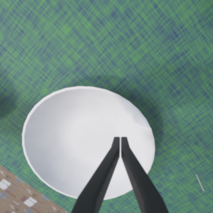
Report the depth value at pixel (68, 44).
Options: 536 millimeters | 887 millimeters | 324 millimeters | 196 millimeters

196 millimeters

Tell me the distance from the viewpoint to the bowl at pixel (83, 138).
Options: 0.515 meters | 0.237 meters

0.237 meters

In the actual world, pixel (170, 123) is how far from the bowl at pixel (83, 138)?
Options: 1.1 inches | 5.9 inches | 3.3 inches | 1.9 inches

5.9 inches

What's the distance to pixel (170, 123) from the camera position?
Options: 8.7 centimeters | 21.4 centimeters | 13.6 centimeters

21.4 centimeters

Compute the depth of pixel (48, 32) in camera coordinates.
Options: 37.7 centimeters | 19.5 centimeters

19.5 centimeters

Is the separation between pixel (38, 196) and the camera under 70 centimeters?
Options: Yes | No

No

